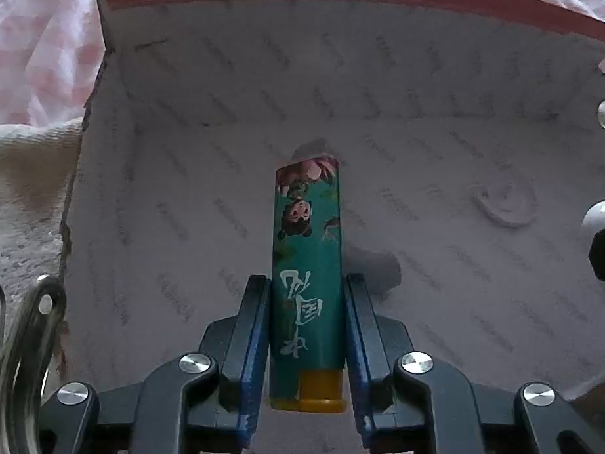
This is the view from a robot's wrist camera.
If the robot was trying to centre the white box @ (439, 163), did its aim overshoot to the right?

no

From the viewpoint of someone looking out from the camera, is the white box @ (439, 163) on their right or left?

right

